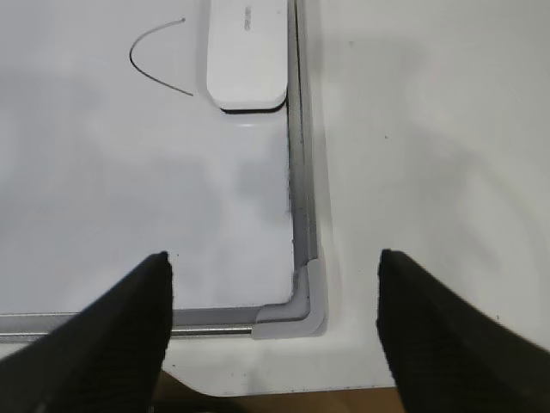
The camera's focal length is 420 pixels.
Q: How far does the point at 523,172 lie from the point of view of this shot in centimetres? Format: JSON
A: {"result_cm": 31.8}
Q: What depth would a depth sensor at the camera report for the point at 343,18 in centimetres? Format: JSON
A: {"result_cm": 37.8}
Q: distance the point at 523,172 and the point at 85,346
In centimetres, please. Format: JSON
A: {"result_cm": 33.0}
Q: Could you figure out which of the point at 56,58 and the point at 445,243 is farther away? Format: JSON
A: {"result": "point at 56,58"}
